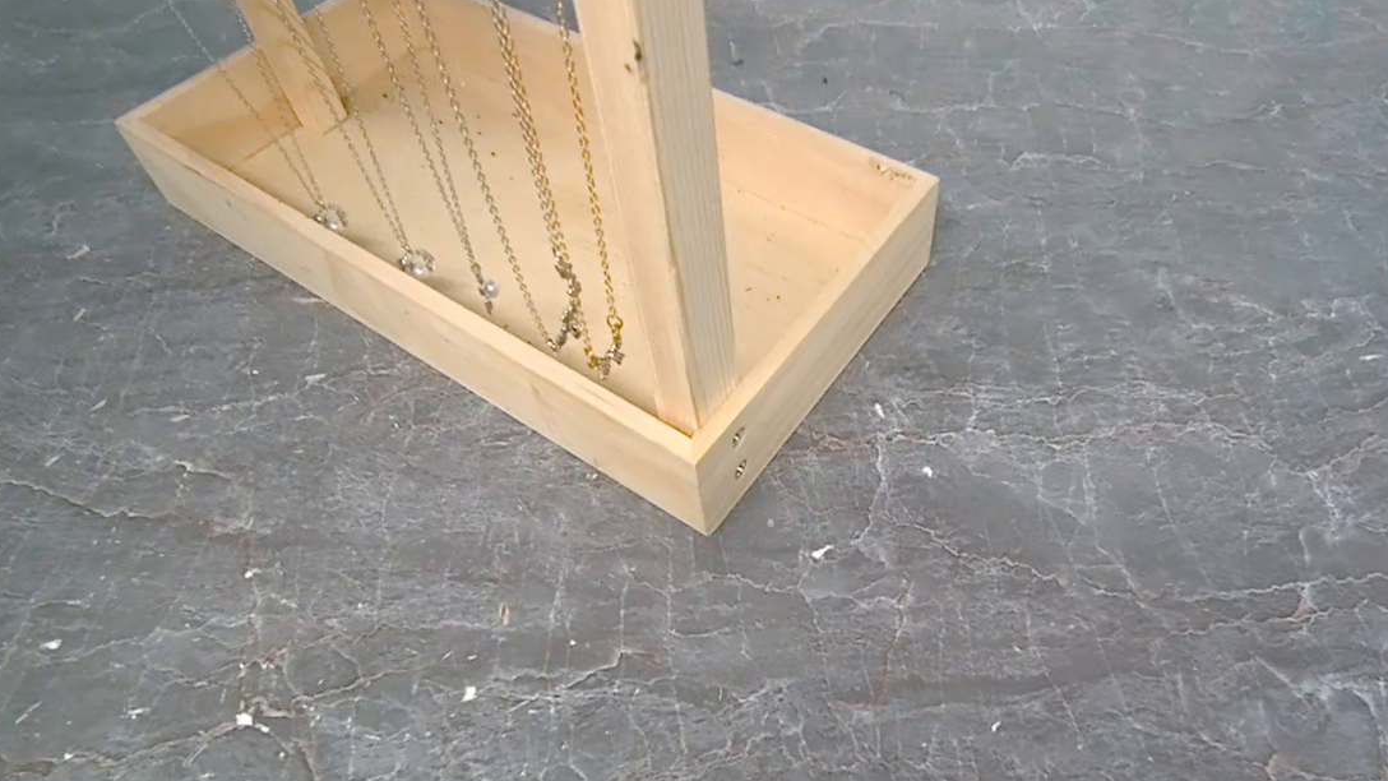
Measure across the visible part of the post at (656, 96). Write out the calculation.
Real span ≈ 2.7 cm
Edges: (595, 105), (711, 88)
Apparent span = √((711 − 595)² + (105 − 88)²) = 117 px
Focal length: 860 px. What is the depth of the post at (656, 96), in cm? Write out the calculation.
Depth = focal length × real span / apparent span = 860 × 2.7 / 117 = 19.8 cm
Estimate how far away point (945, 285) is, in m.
0.350
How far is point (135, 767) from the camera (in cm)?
24.4
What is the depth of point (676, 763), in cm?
24.3
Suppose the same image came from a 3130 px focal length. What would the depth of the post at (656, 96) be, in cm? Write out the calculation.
Depth = focal length × real span / apparent span = 3130 × 2.7 / 117 = 72.2 cm
